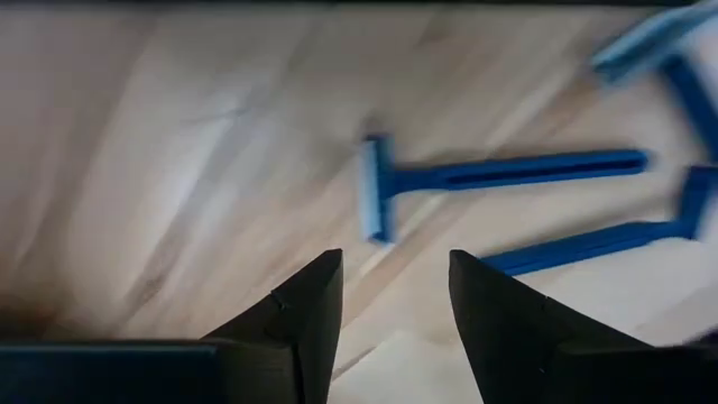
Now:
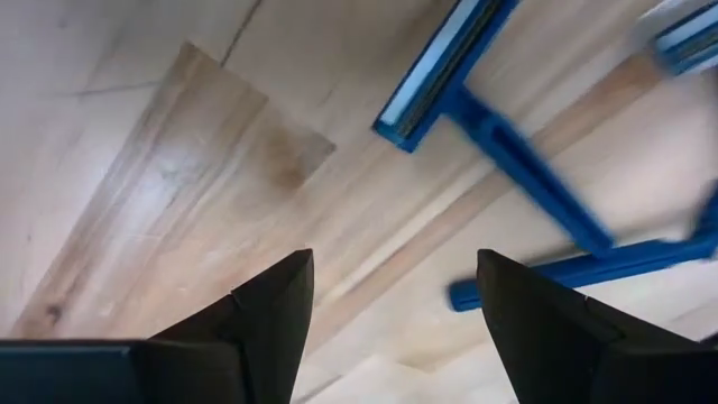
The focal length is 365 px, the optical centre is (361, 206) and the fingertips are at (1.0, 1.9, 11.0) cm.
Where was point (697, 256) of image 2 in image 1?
[677, 234]
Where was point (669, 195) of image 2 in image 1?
[641, 183]
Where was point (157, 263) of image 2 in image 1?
[229, 244]
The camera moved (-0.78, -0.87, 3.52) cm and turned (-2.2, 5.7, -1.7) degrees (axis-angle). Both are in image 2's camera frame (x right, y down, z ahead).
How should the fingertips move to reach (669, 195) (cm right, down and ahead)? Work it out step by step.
In image 1: (641, 183)
Lens distortion: small
Corrected for the turn = (641, 183) rotated by (2.2, -5.7, 1.7) degrees = (589, 178)
Parallax in x = 589 - 669 = -80 px
Pixels from centre = 589 - 361 = 228 px
Depth = (focal length * move right - pixels from centre * move ahead) / parallax = (365 * (-0.78) - 228 * 3.52) / (-80) = (-284.7 - 802.56) / (-80) = -1087.26 / (-80) = 13.6 cm
Right of the camera = (x - centre x) * depth / focal length = (669 - 361) * 13.6 / 365 = 11.5 cm
Down from the camera = (y - centre y) * depth / focal length = (195 - 206) * 13.6 / 365 = -0.4 cm
From the fingertips = (right, down, depth) - fingertips = (11.5, -0.4, 13.6) - (1.0, 1.9, 11.0) = (10.5, -2.3, 2.6) cm
Would closing now pinch that exact spot? no
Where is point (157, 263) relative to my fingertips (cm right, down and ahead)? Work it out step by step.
In image 1: (229, 244)
Lens distortion: small
Corrected for the turn = (229, 244) rotated by (2.2, -5.7, 1.7) degrees = (186, 227)
Parallax in y = 227 - 263 = -36 px
Pixels from centre = 227 - 206 = 21 px
Depth = (focal length * move down - pixels from centre * move ahead) / parallax = (365 * (-0.87) - 21 * 3.52) / (-36) = (-317.55 - 73.92) / (-36) = -391.47 / (-36) = 10.9 cm
Right of the camera = (x - centre x) * depth / focal length = (157 - 361) * 10.9 / 365 = -6.1 cm
Down from the camera = (y - centre y) * depth / focal length = (263 - 206) * 10.9 / 365 = 1.7 cm
From the fingertips = (right, down, depth) - fingertips = (-6.1, 1.7, 10.9) - (1.0, 1.9, 11.0) = (-7.1, -0.2, -0.1) cm
Would closing now pinch that exact spot? no
